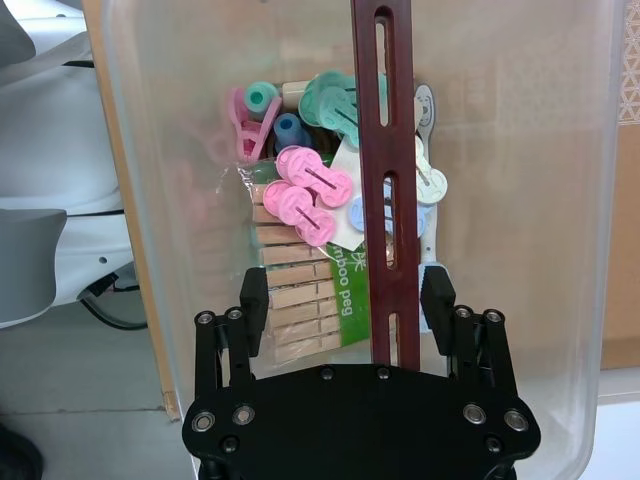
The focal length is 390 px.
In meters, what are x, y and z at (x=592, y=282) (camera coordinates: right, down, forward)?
(0.240, 0.037, 0.340)

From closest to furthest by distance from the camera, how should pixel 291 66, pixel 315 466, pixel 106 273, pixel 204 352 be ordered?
pixel 315 466 < pixel 204 352 < pixel 291 66 < pixel 106 273

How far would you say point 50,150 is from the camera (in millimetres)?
416

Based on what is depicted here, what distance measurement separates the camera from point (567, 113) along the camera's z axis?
1.006 feet

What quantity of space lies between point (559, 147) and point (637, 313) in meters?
0.173

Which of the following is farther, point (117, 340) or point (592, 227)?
point (117, 340)

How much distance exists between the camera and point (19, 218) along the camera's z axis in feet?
0.984

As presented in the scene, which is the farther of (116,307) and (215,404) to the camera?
(116,307)

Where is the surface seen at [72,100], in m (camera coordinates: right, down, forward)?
(-0.261, -0.149, 0.413)

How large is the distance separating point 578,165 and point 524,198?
50 millimetres

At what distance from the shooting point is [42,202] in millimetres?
425

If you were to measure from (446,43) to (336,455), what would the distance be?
0.298m

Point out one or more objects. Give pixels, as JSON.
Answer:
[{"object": "handle", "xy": [383, 151]}]

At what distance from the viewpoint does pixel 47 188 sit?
0.423 meters

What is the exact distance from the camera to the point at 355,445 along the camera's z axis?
0.103m

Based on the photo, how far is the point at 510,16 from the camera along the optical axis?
29.2cm

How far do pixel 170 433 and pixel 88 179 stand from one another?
71.9 cm

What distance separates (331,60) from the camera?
0.290m
